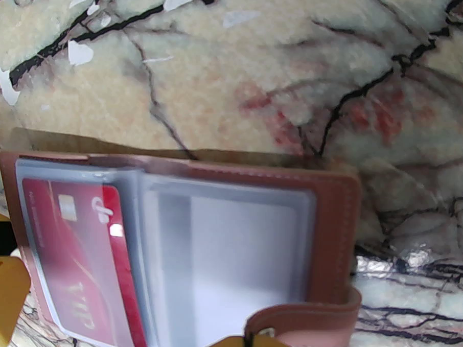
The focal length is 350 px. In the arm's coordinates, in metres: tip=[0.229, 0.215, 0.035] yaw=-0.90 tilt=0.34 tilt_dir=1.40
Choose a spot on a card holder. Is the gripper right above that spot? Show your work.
Card holder: pixel (315, 318)
Going straight down, the gripper lands at: (263, 308)
Error right in the image ≈ 0.016 m
Error up in the image ≈ -0.007 m
Image right, in the arm's axes = (cos(yaw), sin(yaw)) = (cos(-0.90), sin(-0.90)) = (0.622, -0.783)
Image up, in the arm's axes = (-sin(yaw), cos(yaw)) = (0.783, 0.622)
Move = error right · image right + error up · image up = 0.016 · (0.622, -0.783) + (-0.007) · (0.783, 0.622) = (0.004, -0.017) m
New position = tip + move = (0.229, 0.215) + (0.004, -0.017) = (0.233, 0.198) m
Distance to move = √(0.004² + (-0.017)²) = 0.017 m
Lined up (within 0.02 m)? 0.017 < 0.02, so yes
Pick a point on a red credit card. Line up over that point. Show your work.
Red credit card: pixel (76, 220)
Going straight down, the gripper lands at: (263, 308)
Error right in the image ≈ -0.078 m
Error up in the image ≈ 0.015 m
Image right, in the arm's axes = (cos(yaw), sin(yaw)) = (cos(-0.90), sin(-0.90)) = (0.622, -0.783)
Image up, in the arm's axes = (-sin(yaw), cos(yaw)) = (0.783, 0.622)
Move = error right · image right + error up · image up = -0.078 · (0.622, -0.783) + 0.015 · (0.783, 0.622) = (-0.037, 0.070) m
New position = tip + move = (0.229, 0.215) + (-0.037, 0.070) = (0.192, 0.285) m
Distance to move = √((-0.037)² + 0.070²) = 0.079 m
Lined up before the move (within 0.02 m)? 0.079 ≥ 0.02, so no
